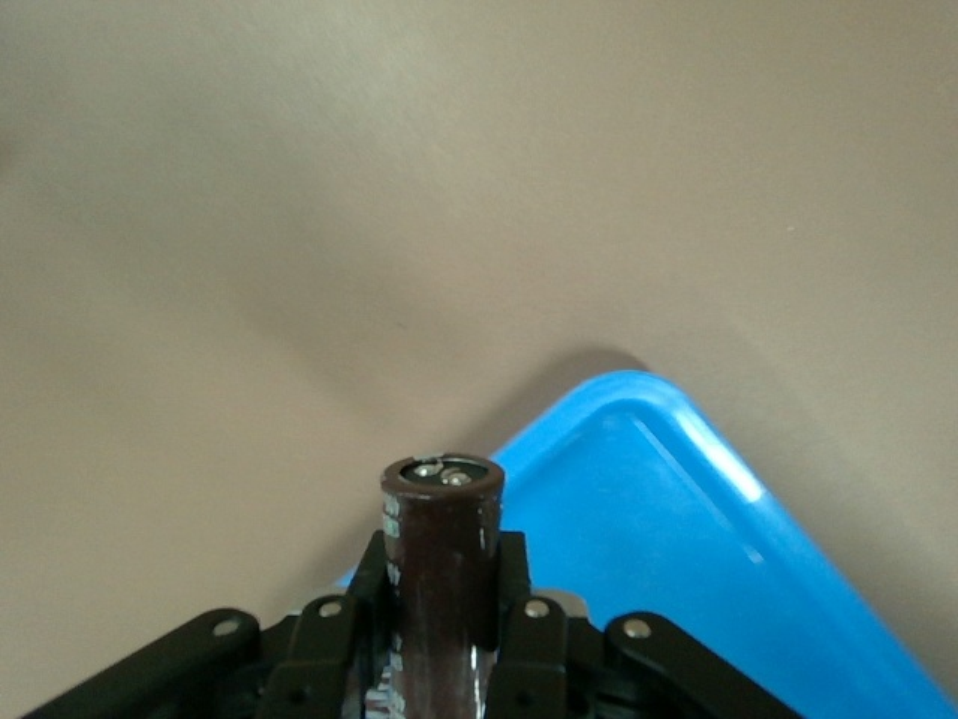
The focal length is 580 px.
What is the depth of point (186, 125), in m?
0.290
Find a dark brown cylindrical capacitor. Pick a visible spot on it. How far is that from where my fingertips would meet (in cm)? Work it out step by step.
Where the fingertips would meet: at (447, 585), depth: about 16.4 cm
Dark brown cylindrical capacitor: at (440, 501), depth: about 12.2 cm
Forward = object depth - fingertip depth = 12.2 - 16.4 = -4.2 cm
Right of the fingertips: about 0.1 cm
Down from the fingertips: about -3.4 cm
Total distance = sqrt(forward^2 + right^2 + down^2) = sqrt((-4.2)^2 + 0.1^2 + (-3.4)^2) = 5.4 cm
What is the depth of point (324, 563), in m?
0.316
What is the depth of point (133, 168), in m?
0.295
